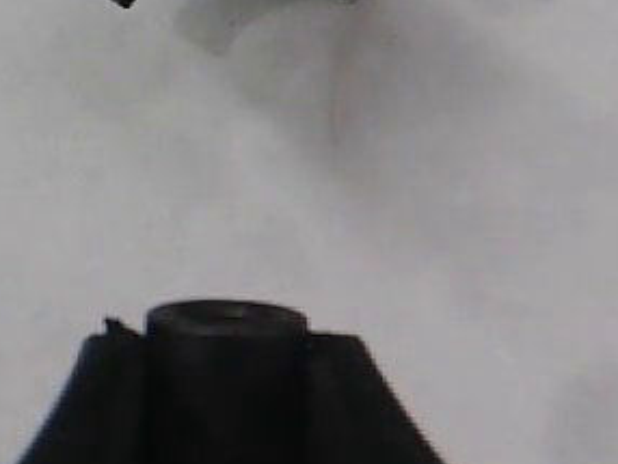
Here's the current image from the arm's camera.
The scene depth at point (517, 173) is 0.375 m.
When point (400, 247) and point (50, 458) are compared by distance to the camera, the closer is point (50, 458).
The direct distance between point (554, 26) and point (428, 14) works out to 0.046 m.
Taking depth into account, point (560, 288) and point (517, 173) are 0.041 m apart.
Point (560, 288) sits 0.366 m from the camera.
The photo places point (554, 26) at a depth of 0.390 m.
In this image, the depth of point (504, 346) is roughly 0.360 m.
